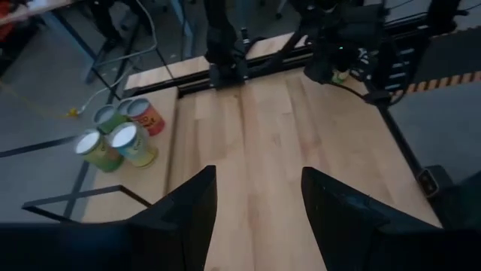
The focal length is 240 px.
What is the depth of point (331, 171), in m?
0.529
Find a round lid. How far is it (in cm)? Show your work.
Position in the image: (89, 139)
Edges: (76, 152), (97, 132)
Size in pixels = √((97 - 76)² + (152 - 132)²) = 29 px
Actual size ≈ 6.3 cm
Distance from the camera = focal length · actual size / size in pixels = 240 · 6.3 / 29 = 52.1 cm
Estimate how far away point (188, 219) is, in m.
0.063
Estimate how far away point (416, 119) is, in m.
1.518
